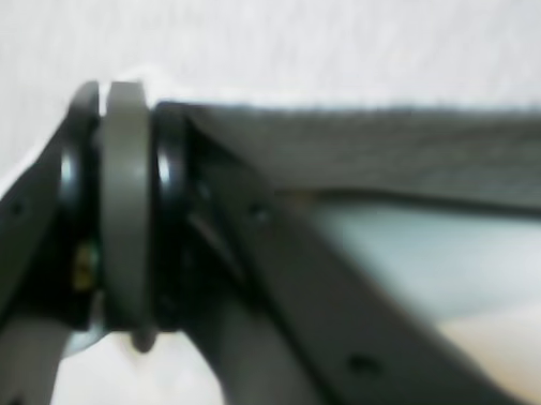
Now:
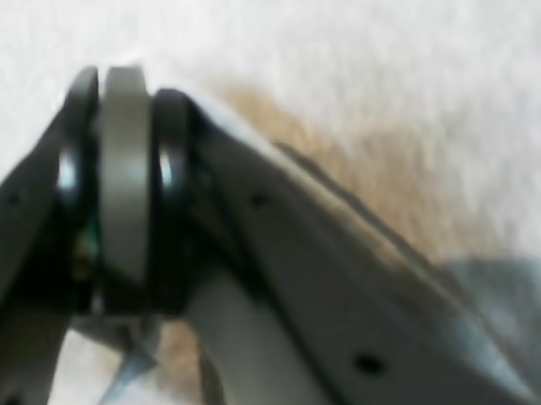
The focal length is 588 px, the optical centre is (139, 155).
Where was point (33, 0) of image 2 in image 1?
out of view
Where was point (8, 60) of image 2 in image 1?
out of view
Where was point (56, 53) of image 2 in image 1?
out of view
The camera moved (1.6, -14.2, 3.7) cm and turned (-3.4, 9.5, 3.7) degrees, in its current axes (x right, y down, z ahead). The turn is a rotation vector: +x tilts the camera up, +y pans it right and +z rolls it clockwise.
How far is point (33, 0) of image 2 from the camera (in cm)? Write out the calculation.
Same point in image 1: out of view, so can't triangulate
Depth ≈ 23.2 cm
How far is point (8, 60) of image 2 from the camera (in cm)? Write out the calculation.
Same point in image 1: out of view, so can't triangulate
Depth ≈ 23.8 cm
